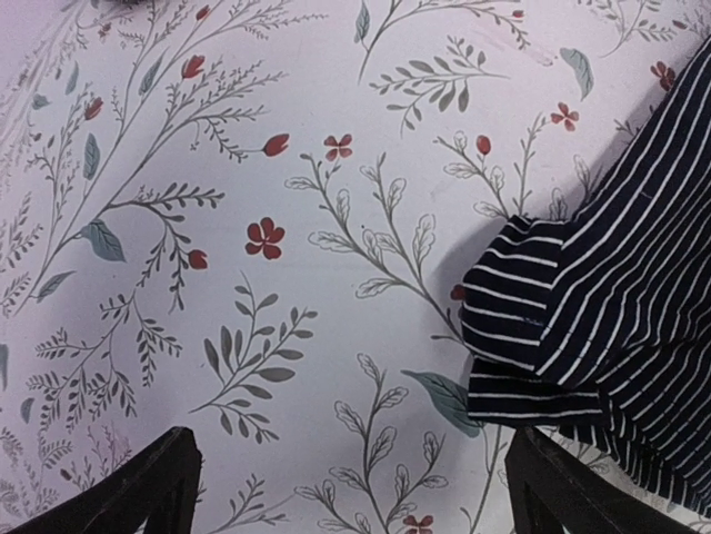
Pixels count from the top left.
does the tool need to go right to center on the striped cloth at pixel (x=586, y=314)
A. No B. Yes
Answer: B
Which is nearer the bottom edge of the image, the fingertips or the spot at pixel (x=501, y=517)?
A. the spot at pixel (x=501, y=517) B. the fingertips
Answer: A
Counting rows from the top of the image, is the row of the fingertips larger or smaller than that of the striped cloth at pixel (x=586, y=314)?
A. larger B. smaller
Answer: A
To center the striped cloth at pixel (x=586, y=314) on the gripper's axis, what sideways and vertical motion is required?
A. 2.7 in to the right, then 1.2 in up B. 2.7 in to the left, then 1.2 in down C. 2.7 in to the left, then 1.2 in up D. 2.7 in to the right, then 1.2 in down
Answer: A
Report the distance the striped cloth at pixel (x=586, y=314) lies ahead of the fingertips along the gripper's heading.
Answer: 0.7 in
